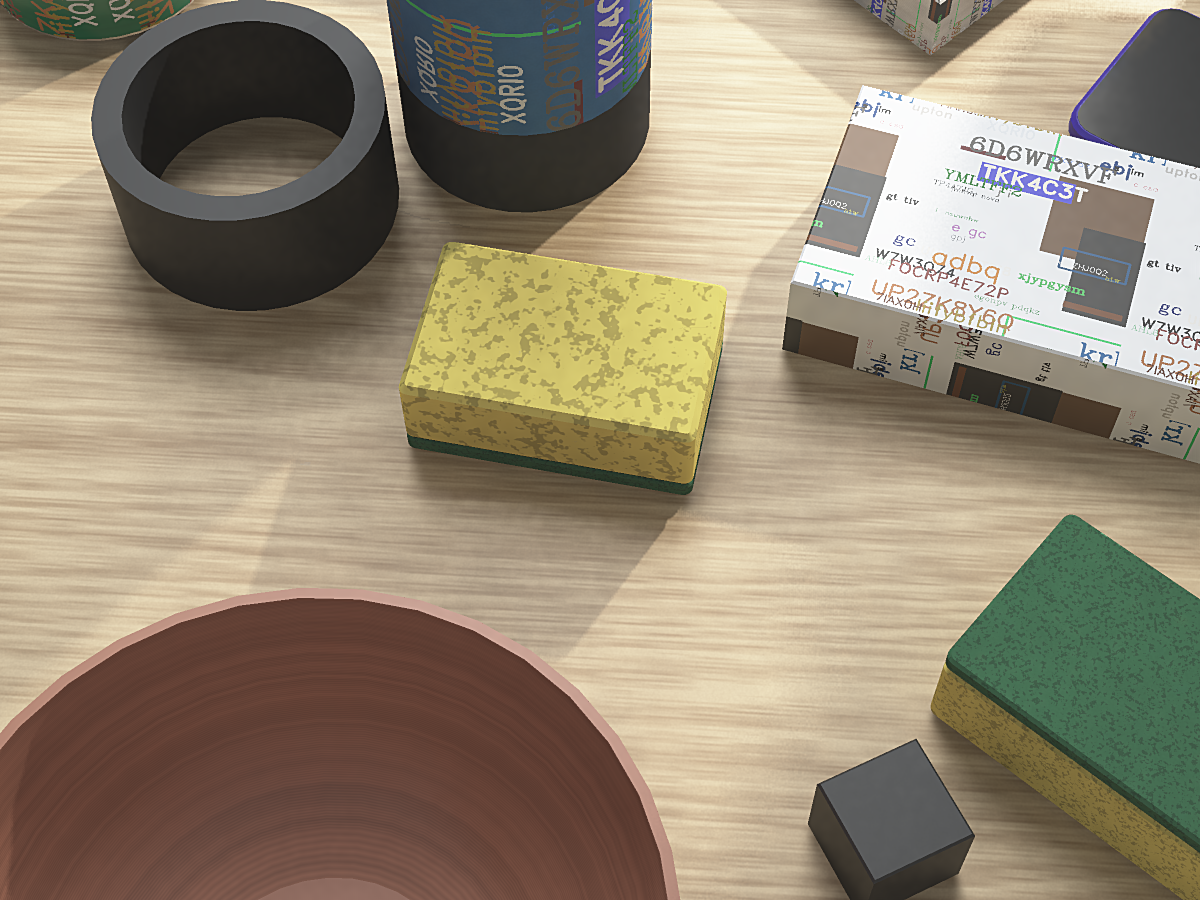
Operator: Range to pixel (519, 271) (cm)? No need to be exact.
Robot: 61
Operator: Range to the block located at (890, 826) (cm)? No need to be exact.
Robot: 51
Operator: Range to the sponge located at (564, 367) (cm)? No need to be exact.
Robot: 59
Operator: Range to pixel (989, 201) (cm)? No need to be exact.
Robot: 62
